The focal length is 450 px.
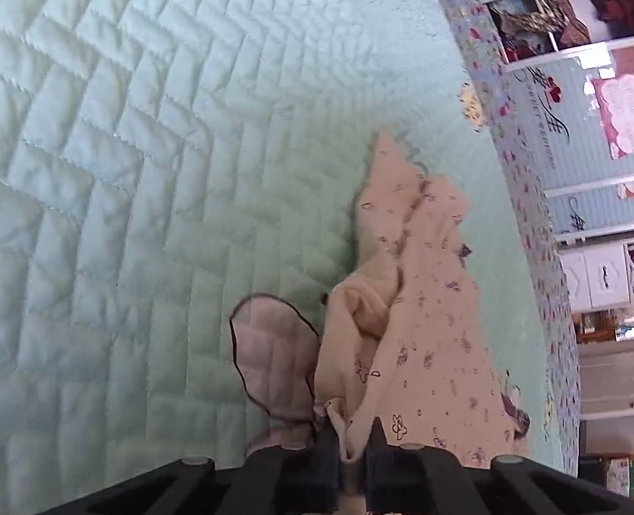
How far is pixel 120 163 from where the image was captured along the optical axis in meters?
0.133

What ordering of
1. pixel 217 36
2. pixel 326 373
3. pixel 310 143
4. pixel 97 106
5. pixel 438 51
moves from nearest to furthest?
pixel 97 106 → pixel 326 373 → pixel 217 36 → pixel 310 143 → pixel 438 51

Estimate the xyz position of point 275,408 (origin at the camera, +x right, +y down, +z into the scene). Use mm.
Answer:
(-16, 58, 166)

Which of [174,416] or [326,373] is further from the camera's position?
[326,373]

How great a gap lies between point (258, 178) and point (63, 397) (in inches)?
4.74

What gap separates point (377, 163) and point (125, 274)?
0.184 metres

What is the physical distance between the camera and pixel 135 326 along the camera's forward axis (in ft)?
0.413

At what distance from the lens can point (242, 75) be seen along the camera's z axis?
0.194m

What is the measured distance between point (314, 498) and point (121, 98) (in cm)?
13.5

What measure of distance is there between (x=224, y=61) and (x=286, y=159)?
0.055 m

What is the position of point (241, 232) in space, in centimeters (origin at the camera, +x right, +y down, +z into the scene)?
(-3.0, -1.0, 17.5)

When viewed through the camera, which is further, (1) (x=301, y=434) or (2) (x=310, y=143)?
(2) (x=310, y=143)

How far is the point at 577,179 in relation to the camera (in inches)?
79.09

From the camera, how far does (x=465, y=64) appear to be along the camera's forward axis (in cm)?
63.6

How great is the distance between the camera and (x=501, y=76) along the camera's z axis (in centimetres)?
104.6

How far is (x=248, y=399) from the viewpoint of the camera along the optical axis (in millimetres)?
157

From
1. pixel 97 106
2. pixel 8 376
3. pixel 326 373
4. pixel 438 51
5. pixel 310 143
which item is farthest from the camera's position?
pixel 438 51

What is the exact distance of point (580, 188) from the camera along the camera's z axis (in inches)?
79.44

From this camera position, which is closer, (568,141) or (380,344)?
(380,344)

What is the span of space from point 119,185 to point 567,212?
2.410 metres

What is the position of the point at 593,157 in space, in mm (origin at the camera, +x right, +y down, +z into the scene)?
(1364, -550, 1921)

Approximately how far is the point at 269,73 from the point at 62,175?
4.99 inches

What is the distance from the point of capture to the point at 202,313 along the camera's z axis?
0.489 feet
